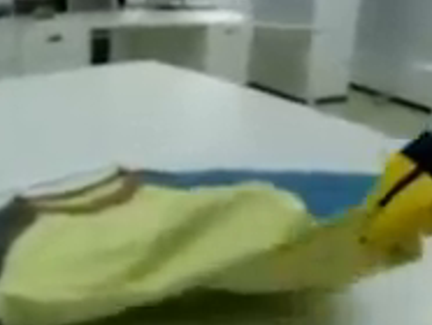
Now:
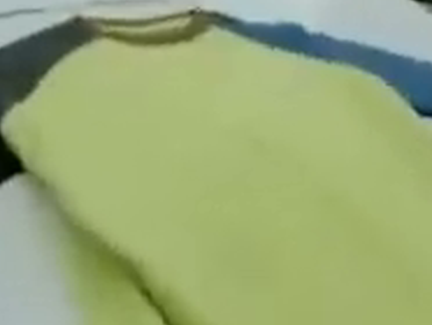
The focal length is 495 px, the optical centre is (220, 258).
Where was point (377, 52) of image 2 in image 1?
[297, 174]
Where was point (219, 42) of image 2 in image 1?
[154, 198]
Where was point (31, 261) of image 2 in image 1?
out of view
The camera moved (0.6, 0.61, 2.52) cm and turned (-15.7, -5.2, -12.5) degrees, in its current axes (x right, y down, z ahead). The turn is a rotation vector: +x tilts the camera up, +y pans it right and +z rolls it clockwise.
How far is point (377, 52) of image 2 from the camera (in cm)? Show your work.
Same point in image 1: (297, 174)
Lens distortion: too large to triangulate
Depth ≈ 47.8 cm
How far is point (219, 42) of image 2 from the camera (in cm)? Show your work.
Same point in image 1: (154, 198)
Lens distortion: too large to triangulate
Depth ≈ 40.1 cm
